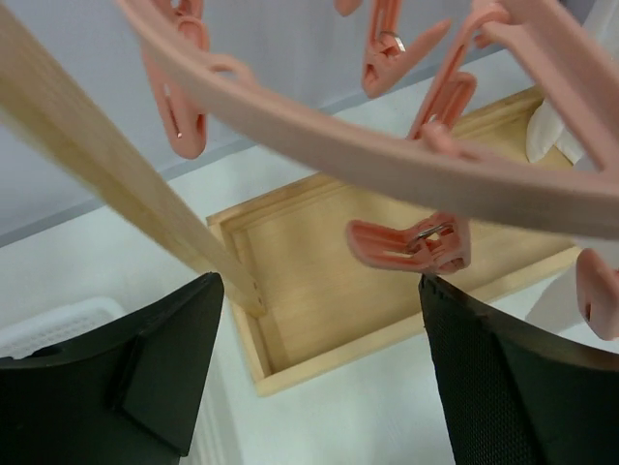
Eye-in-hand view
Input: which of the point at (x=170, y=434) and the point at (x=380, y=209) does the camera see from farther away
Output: the point at (x=380, y=209)
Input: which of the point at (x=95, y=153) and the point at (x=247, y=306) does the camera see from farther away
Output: the point at (x=247, y=306)
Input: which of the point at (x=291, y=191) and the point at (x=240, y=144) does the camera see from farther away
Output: the point at (x=240, y=144)
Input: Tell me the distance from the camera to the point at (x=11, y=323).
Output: about 536 mm
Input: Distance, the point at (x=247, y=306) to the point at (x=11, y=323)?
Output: about 375 mm
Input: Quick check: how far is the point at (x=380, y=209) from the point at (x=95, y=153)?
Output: about 401 mm
